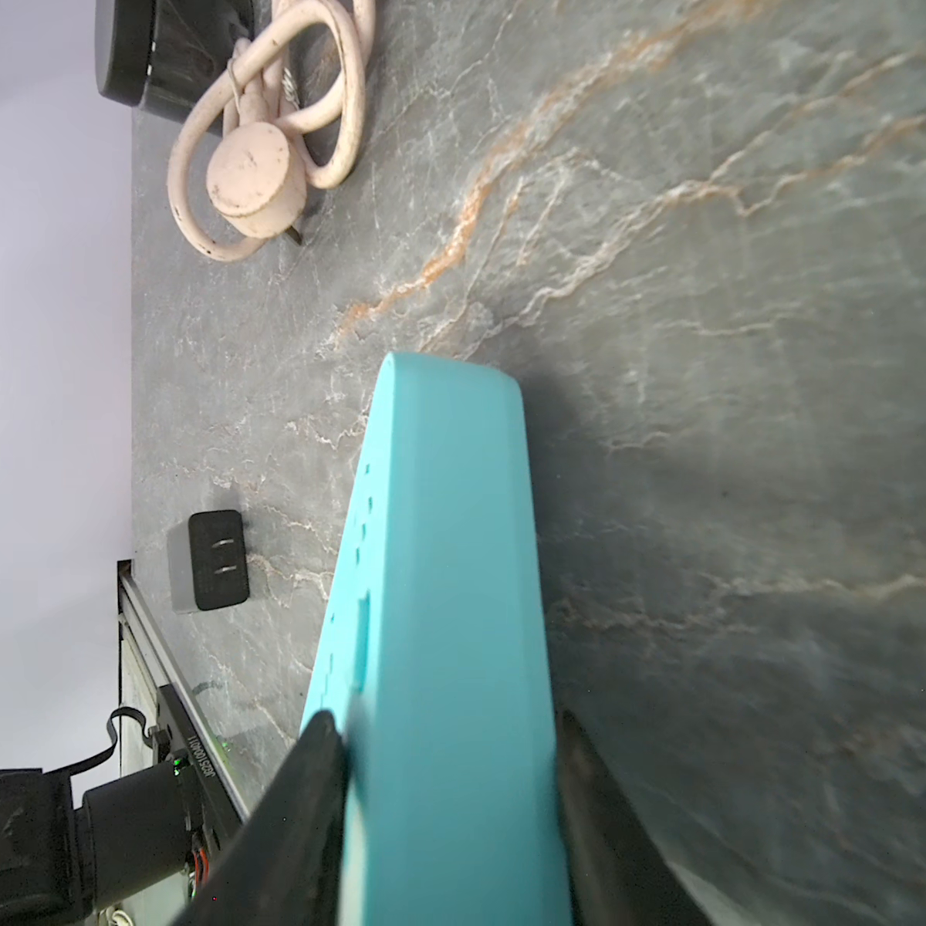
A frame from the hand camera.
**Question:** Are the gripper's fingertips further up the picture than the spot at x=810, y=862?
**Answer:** Yes.

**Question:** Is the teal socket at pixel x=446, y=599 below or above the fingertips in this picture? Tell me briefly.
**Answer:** In the picture, the teal socket at pixel x=446, y=599 is above the fingertips.

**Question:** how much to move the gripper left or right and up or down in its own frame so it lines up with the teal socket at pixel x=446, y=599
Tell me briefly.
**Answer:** Move 0.1 centimeters right and 2.8 centimeters up.

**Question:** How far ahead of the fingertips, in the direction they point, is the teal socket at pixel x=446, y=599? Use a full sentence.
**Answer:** The approach-axis offset between the TCP and the teal socket at pixel x=446, y=599 is 0.5 centimeters.

